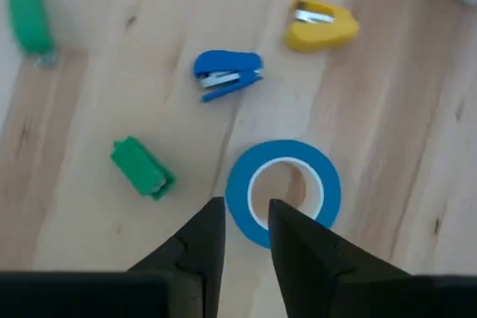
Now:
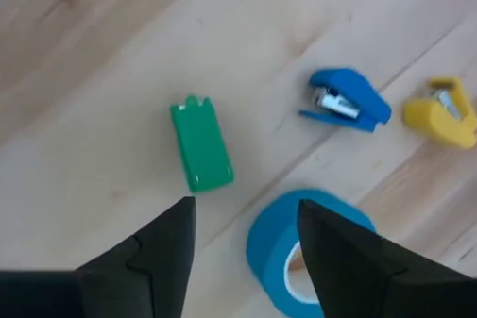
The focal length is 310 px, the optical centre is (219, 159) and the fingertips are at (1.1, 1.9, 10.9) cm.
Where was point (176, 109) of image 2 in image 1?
[110, 155]
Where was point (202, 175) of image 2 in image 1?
[141, 184]
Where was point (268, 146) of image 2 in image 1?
[198, 137]
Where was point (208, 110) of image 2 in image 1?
[131, 143]
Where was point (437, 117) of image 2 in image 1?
[304, 32]
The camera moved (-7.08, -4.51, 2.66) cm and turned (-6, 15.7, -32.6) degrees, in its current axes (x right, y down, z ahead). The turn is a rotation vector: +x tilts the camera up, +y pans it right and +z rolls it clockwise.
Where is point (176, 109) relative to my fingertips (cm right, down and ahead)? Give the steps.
Match in image 1: (110, 155)
Lens distortion: small
With the camera's turn undone = (110, 155) rotated by (6, -15.7, 32.6) degrees = (37, 27)
Parallax in x = 37 - 176 = -139 px
Pixels from centre = 37 - 219 = -182 px
Depth = (focal length * move right - pixels from centre * move ahead) / parallax = (310 * (-7.08) - (-182) * 2.66) / (-139) = (-2194.8 - (-484.12)) / (-139) = -1710.68 / (-139) = 12.3 cm
Right of the camera = (x - centre x) * depth / focal length = (176 - 219) * 12.3 / 310 = -1.7 cm
Down from the camera = (y - centre y) * depth / focal length = (109 - 159) * 12.3 / 310 = -2.0 cm
From the fingertips = (right, down, depth) - fingertips = (-1.7, -2.0, 12.3) - (1.1, 1.9, 10.9) = (-2.8, -3.9, 1.4) cm
Would closing now pinch that exact spot? no
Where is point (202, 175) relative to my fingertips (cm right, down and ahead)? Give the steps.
Match in image 1: (141, 184)
Lens distortion: small
With the camera's turn undone = (141, 184) rotated by (6, -15.7, 32.6) degrees = (54, 77)
Parallax in x = 54 - 202 = -148 px
Pixels from centre = 54 - 219 = -165 px
Depth = (focal length * move right - pixels from centre * move ahead) / parallax = (310 * (-7.08) - (-165) * 2.66) / (-148) = (-2194.8 - (-438.9)) / (-148) = -1755.9 / (-148) = 11.9 cm
Right of the camera = (x - centre x) * depth / focal length = (202 - 219) * 11.9 / 310 = -0.7 cm
Down from the camera = (y - centre y) * depth / focal length = (175 - 159) * 11.9 / 310 = 0.6 cm
From the fingertips = (right, down, depth) - fingertips = (-0.7, 0.6, 11.9) - (1.1, 1.9, 10.9) = (-1.8, -1.3, 1.0) cm
Would closing now pinch that exact spot? maybe
